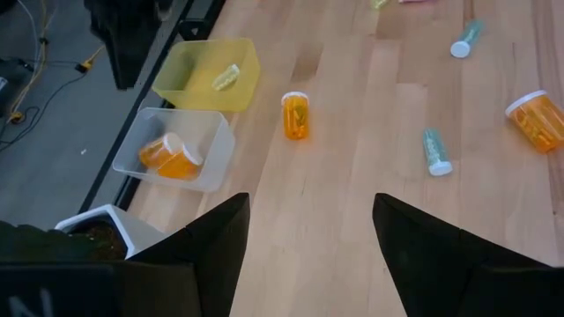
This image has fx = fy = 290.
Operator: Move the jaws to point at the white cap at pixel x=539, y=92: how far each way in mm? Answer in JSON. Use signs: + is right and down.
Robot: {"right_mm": 305, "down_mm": -16}
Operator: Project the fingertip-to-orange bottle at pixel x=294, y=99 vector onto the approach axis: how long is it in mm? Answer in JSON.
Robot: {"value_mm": 376}
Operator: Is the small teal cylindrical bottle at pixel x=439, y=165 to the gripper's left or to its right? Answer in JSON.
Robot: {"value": "right"}
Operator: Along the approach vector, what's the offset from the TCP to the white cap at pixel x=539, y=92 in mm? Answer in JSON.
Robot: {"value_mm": 262}
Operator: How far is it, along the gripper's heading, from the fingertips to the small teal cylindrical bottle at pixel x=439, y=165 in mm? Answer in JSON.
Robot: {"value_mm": 250}
